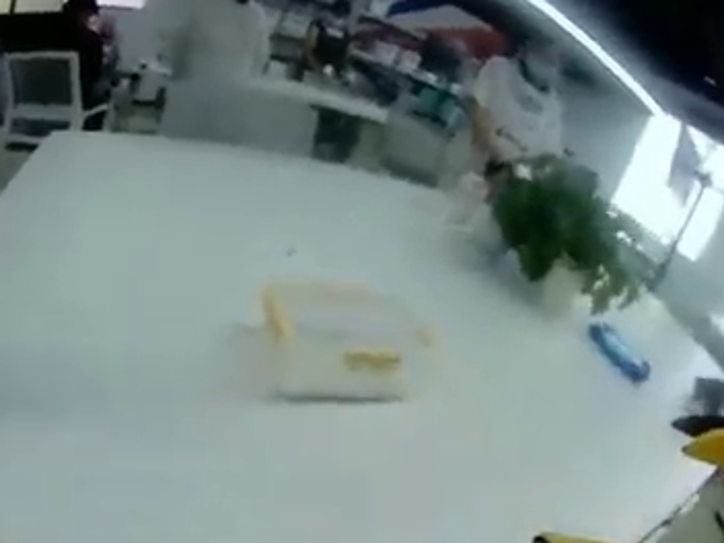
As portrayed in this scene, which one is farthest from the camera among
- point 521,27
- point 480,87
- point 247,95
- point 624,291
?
point 521,27

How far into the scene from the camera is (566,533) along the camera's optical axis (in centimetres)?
38.2

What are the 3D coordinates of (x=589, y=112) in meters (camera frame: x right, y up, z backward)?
(3.253, 2.334, -5.276)

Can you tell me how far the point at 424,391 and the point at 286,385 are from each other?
18.0 centimetres

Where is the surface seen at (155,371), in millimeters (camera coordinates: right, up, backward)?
(-198, -93, -377)

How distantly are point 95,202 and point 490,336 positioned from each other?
692 millimetres

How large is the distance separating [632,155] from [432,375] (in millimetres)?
6097

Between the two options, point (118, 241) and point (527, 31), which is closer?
point (118, 241)

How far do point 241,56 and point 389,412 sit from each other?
2.33m

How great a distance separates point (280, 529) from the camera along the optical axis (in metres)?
0.29

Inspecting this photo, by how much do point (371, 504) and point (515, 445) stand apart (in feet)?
0.75

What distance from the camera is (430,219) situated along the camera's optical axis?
114.5cm

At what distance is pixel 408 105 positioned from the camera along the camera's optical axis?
5165 millimetres

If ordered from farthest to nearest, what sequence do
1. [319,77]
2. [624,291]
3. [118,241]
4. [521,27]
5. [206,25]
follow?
[521,27] → [319,77] → [206,25] → [624,291] → [118,241]

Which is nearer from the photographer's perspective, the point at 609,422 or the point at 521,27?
the point at 609,422

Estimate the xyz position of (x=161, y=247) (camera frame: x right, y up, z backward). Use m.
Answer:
(-0.279, 0.040, -0.569)

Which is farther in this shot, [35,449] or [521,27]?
[521,27]

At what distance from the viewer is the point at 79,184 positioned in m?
0.67

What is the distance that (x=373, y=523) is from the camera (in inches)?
12.73

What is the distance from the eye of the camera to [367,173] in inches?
52.49

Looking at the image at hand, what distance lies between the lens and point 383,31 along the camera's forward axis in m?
4.89

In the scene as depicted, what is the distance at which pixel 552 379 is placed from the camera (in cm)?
65.7

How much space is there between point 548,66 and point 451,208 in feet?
3.20
